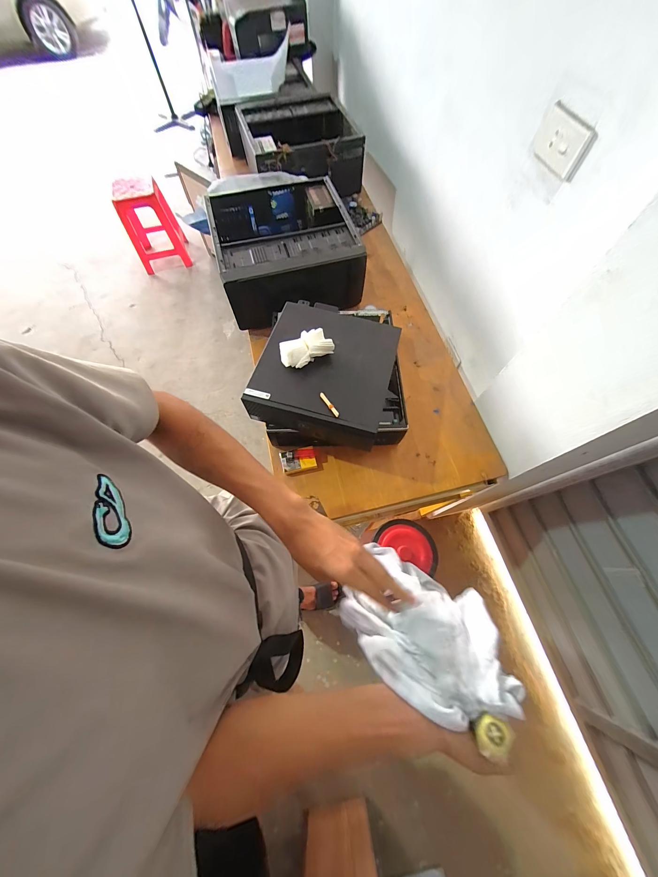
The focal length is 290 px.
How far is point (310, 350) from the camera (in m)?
0.594
